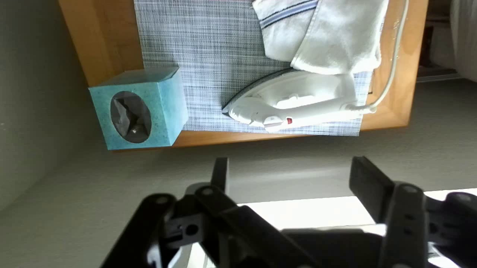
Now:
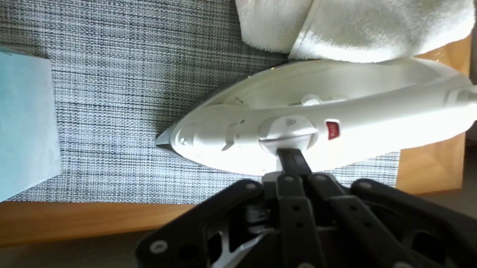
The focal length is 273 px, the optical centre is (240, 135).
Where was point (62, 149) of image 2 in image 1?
[187, 107]
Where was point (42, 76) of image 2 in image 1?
[179, 77]
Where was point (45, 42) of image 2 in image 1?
[176, 59]
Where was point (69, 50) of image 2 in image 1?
[187, 61]
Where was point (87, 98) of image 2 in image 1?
[196, 84]
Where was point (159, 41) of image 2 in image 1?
[228, 53]
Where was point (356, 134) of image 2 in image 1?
[308, 113]
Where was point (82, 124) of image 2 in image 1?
[195, 96]
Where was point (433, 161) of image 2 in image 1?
[388, 110]
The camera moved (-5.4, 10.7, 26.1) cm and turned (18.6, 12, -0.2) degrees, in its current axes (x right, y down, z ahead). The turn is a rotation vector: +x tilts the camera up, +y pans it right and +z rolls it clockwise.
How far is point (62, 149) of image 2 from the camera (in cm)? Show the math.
Match in image 1: (187, 107)
Lens distortion: small
Corrected for the turn = (187, 107) rotated by (-18.6, -12, 0.2) degrees = (122, 198)
Shift in x = 122 − 62 = 60 px
Pixels from centre = 122 − 240 = -118 px
Depth = (focal length × move right − pixels from centre × move ahead) ÷ shift = (273 × (-5.4) − (-118) × 26.1) ÷ 60 = (-1474.2 − (-3079.8)) ÷ 60 = 1605.6 ÷ 60 = 26.8 cm
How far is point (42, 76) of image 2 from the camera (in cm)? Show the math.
Match in image 1: (179, 77)
Lens distortion: small
Corrected for the turn = (179, 77) rotated by (-18.6, -12, 0.2) degrees = (116, 166)
Shift in y = 166 − 76 = 90 px
Pixels from centre = 166 − 135 = 31 px
Depth = (focal length × move down − pixels from centre × move ahead) ÷ shift = (273 × 10.7 − 31 × 26.1) ÷ 90 = (2921.1 − 809.1) ÷ 90 = 2112 ÷ 90 = 23.5 cm
